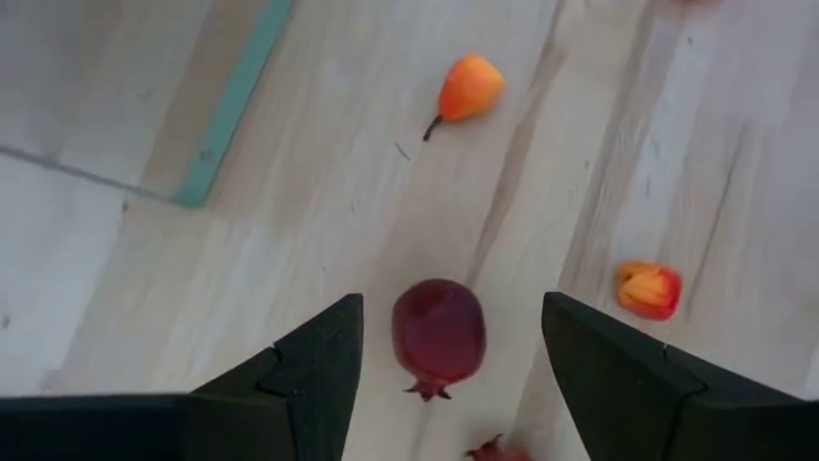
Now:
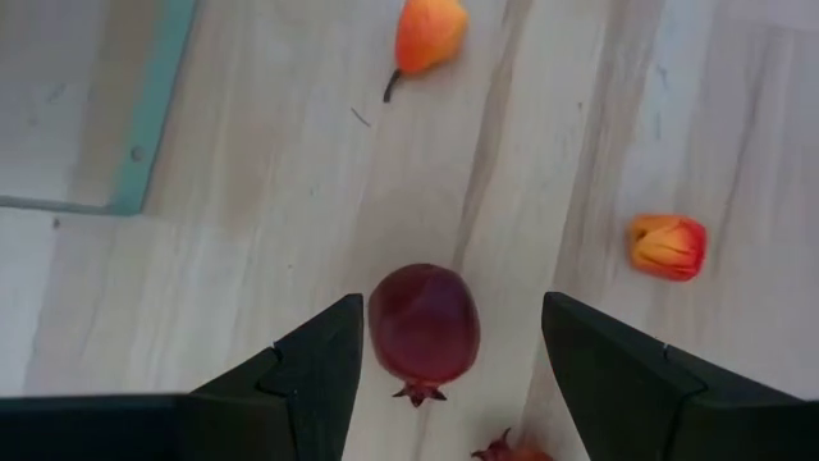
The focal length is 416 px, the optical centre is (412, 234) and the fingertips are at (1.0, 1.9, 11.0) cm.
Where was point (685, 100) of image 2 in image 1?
[672, 169]
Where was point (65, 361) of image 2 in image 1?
[109, 338]
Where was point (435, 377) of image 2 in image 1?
[447, 375]
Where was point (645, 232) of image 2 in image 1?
[631, 275]
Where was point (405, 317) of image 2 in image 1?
[426, 321]
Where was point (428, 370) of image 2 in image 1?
[441, 369]
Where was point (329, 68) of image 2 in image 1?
[380, 106]
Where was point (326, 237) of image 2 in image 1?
[360, 247]
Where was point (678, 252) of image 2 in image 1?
[657, 295]
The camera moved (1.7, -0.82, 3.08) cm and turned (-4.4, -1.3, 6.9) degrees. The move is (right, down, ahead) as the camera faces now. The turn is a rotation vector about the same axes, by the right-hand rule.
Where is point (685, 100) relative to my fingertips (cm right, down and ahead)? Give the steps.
Match in image 1: (672, 169)
Lens distortion: small
Without the rotation = (672, 169) rotated by (4.4, 1.3, -6.9) degrees = (678, 102)
Shift in x = 678 - 685 = -7 px, too small to triangulate
Estimated depth ~ 18.8 cm
Right of the camera ~ 12.5 cm
Down from the camera ~ -6.2 cm
From the fingertips = (right, down, depth) - fingertips = (12.5, -6.2, 18.8) - (1.0, 1.9, 11.0) = (11.5, -8.1, 7.8) cm
Between the fingers? no
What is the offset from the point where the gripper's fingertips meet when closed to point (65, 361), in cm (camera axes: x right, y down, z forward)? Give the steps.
Match in image 1: (109, 338)
Lens distortion: small
Without the rotation = (109, 338) rotated by (4.4, 1.3, -6.9) degrees = (141, 337)
Shift in x = 141 - 65 = 76 px
Pixels from centre = 141 - 412 = -271 px
Depth = (focal length * move right - pixels from centre * move ahead) / shift = (416 * 1.7 - (-271) * 3.08) / 76 = (707.2 - (-834.68)) / 76 = 1541.88 / 76 = 20.3 cm
Right of the camera ~ -17.2 cm
Down from the camera ~ 6.3 cm
From the fingertips = (right, down, depth) - fingertips = (-17.2, 6.3, 20.3) - (1.0, 1.9, 11.0) = (-18.2, 4.4, 9.3) cm
Between the fingers? no
